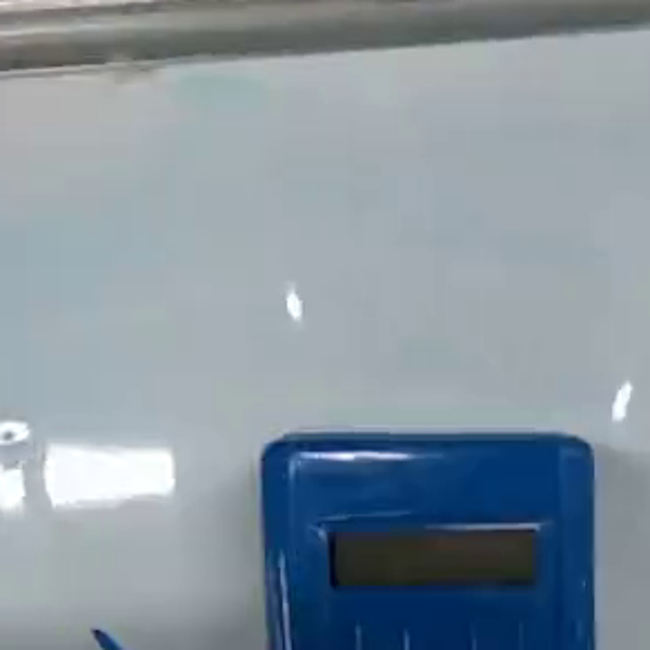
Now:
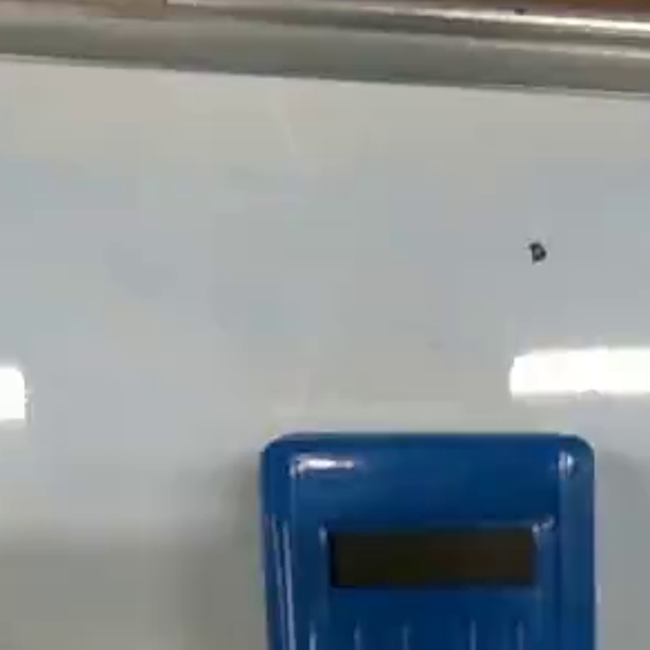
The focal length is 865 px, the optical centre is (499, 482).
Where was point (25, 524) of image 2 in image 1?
hidden
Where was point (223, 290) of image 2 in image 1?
[523, 245]
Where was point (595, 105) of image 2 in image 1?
out of view
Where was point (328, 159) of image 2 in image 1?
[613, 108]
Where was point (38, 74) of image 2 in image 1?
[336, 63]
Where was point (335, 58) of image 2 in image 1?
[612, 11]
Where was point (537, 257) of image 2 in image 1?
out of view
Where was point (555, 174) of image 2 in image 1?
out of view
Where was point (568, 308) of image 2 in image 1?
out of view
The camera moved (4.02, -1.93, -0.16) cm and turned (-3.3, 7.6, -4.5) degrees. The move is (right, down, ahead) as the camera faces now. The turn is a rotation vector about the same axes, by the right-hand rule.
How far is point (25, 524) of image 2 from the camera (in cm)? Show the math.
Same point in image 1: hidden, so can't triangulate
Depth by eye ≈ 16.4 cm
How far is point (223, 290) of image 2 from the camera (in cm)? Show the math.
Same point in image 1: (523, 245)
Lens distortion: small
Without the rotation = (523, 245) rotated by (3.3, -7.6, 4.5) degrees = (428, 188)
Shift in x = 428 − 223 = 205 px
Pixels from centre = 428 − 499 = -71 px
Depth = (focal length × move right − pixels from centre × move ahead) ÷ shift = (865 × 4.02 − (-71) × (-0.16)) ÷ 205 = (3477.3 − 11.36) ÷ 205 = 3465.94 ÷ 205 = 16.9 cm
